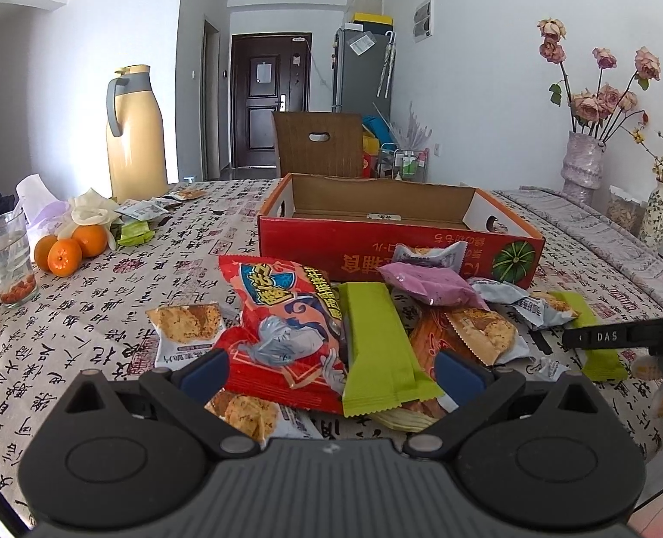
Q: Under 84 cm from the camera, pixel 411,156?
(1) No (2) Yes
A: 1
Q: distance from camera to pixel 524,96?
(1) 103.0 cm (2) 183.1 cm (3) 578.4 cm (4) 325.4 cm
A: 1
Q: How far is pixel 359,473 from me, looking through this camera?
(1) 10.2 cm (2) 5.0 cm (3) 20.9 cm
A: 2
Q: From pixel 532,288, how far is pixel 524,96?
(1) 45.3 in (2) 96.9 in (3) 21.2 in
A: 1
